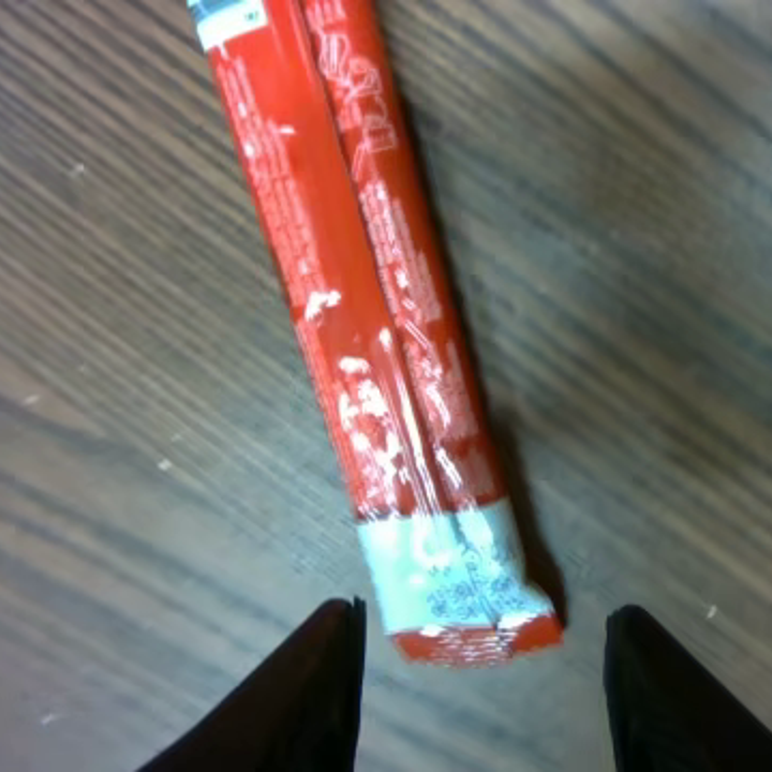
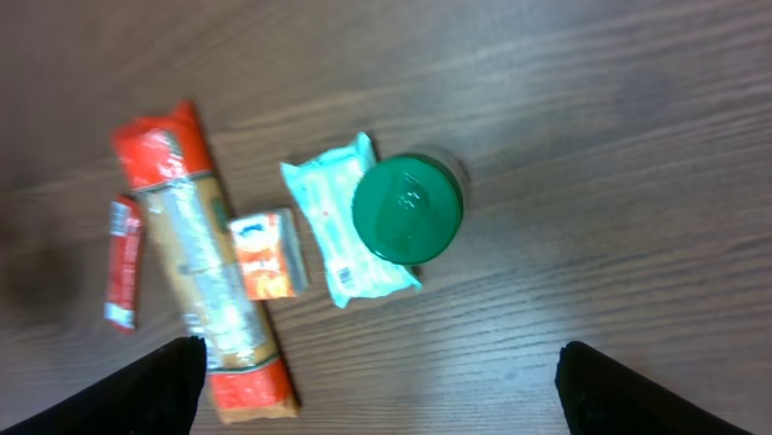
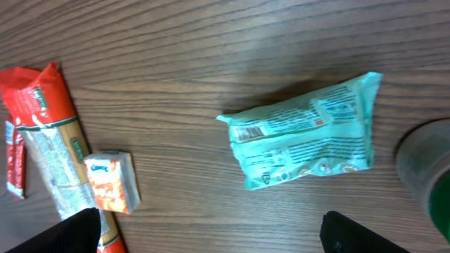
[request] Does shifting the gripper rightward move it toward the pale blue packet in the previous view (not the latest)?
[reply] No
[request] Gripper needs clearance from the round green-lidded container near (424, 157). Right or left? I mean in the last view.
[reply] Left
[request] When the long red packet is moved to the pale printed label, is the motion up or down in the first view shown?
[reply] Down
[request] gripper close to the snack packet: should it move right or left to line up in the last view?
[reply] Right
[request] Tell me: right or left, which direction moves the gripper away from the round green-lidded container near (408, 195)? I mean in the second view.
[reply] Left
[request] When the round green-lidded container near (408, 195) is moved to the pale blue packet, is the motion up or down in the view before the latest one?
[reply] Down
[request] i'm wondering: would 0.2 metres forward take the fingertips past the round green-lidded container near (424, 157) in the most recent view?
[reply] Yes
